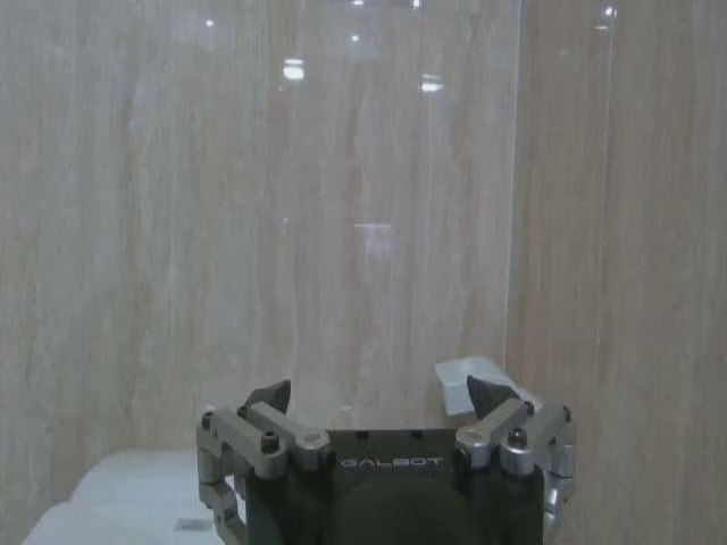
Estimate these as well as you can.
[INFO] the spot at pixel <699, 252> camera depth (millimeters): 317
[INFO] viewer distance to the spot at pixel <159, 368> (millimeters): 653
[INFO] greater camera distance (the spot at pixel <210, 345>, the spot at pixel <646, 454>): spot at pixel <210, 345>
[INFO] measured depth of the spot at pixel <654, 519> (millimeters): 343
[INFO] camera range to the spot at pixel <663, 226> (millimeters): 354
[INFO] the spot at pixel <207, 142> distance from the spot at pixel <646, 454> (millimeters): 720
